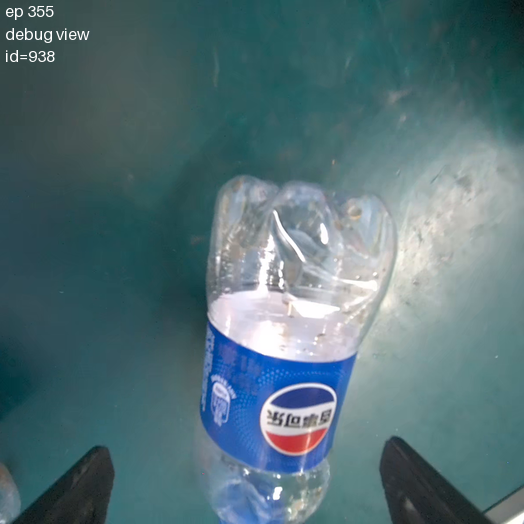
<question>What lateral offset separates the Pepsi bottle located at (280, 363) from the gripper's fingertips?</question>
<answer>right by 1.3 cm</answer>
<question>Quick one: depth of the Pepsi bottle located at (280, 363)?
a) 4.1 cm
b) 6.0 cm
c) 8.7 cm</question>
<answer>c) 8.7 cm</answer>
